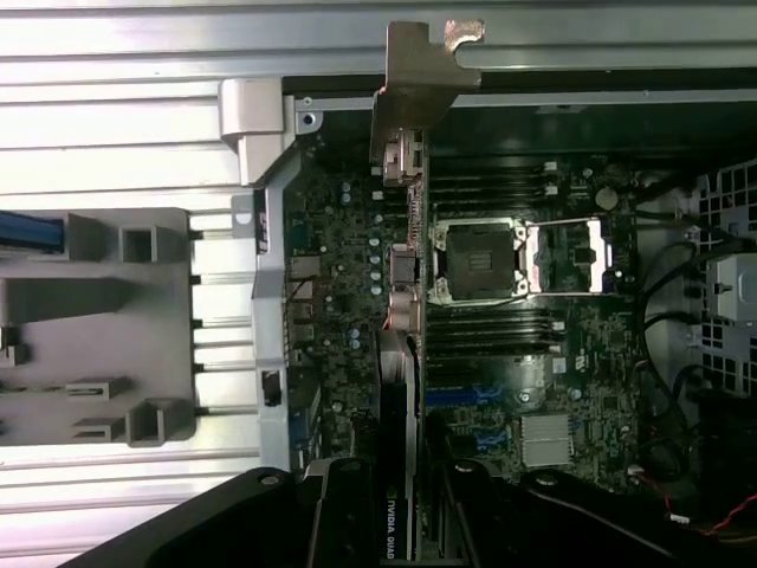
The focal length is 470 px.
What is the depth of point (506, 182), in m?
0.402
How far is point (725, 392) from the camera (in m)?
0.397
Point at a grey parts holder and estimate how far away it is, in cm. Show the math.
Location: (120, 343)
Edge pixels: (97, 210), (97, 441)
Size in pixels = 441 - 210 = 231 px
Physical size ~ 20.0 cm
Distance = focal length * physical size / size in pixels = 470 * 20.0 / 231 = 40.7 cm
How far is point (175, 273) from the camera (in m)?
0.412
